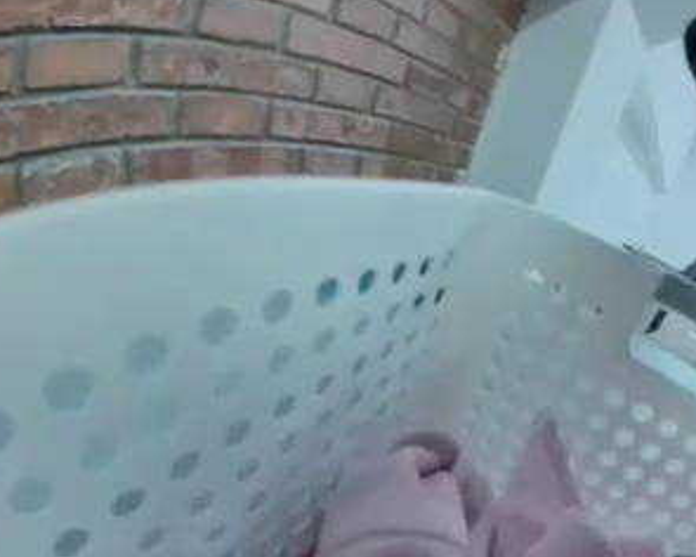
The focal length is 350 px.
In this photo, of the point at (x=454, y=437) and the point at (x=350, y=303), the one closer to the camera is the point at (x=350, y=303).
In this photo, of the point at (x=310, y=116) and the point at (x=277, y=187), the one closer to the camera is the point at (x=277, y=187).
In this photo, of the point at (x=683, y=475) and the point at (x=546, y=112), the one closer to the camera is the point at (x=683, y=475).
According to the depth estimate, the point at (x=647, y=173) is 251.9 cm from the camera.
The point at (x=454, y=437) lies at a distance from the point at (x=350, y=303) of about 10.9 cm.
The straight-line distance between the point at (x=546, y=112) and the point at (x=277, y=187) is 85.5 cm.
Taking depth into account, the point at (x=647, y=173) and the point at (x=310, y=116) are 335.3 cm apart.
